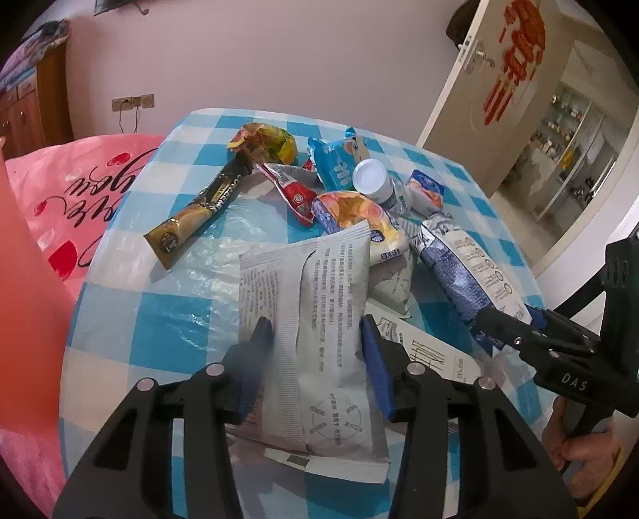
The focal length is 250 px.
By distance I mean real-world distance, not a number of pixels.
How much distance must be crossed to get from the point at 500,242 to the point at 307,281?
0.38 meters

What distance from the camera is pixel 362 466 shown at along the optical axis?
0.08 m

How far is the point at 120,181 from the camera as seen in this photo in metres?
0.34

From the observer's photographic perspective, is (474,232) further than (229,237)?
Yes

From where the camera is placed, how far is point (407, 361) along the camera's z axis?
0.263 ft

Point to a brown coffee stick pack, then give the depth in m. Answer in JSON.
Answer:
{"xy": [199, 211], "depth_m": 0.195}

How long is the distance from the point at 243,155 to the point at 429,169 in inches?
13.61

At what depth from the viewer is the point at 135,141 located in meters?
0.43

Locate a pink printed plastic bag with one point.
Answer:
(76, 187)

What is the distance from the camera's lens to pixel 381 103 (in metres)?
1.20

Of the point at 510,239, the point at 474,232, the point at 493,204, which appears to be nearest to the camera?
the point at 474,232

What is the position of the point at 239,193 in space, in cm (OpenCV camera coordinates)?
(-7.9, -7.0, 23.6)

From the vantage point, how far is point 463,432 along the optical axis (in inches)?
2.15

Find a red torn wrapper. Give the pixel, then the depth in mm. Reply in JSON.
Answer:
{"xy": [295, 191], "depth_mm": 225}

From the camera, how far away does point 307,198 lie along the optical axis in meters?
0.23

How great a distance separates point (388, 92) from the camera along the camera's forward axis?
3.721 feet

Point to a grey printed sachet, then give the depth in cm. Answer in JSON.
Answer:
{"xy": [319, 319], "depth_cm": 11.5}

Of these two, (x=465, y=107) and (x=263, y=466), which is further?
(x=465, y=107)

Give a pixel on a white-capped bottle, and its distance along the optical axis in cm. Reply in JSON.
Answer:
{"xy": [373, 179], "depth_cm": 21.9}

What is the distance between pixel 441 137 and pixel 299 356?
127.3cm

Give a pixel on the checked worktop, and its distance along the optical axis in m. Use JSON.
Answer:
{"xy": [132, 315], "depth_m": 0.137}

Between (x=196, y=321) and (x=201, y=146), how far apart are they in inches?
9.46

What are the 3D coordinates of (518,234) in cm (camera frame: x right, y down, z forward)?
(224.5, -29.6, 200.9)
